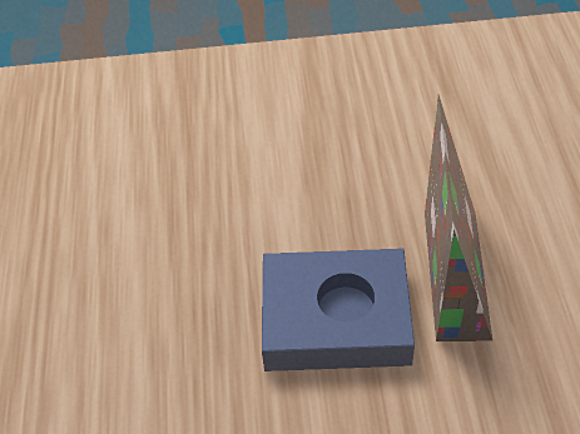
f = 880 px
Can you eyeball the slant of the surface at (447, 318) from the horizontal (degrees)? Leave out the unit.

90

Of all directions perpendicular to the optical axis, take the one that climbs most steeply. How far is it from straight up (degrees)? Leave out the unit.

52

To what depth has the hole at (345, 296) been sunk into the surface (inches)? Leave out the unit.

0.5

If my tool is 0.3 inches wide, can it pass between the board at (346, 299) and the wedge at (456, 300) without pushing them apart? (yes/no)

yes

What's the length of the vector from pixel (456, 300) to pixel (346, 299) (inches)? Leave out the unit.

2.4

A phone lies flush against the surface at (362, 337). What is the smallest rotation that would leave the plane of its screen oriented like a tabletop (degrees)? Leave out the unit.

0

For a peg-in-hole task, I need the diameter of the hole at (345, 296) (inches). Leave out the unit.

1.1

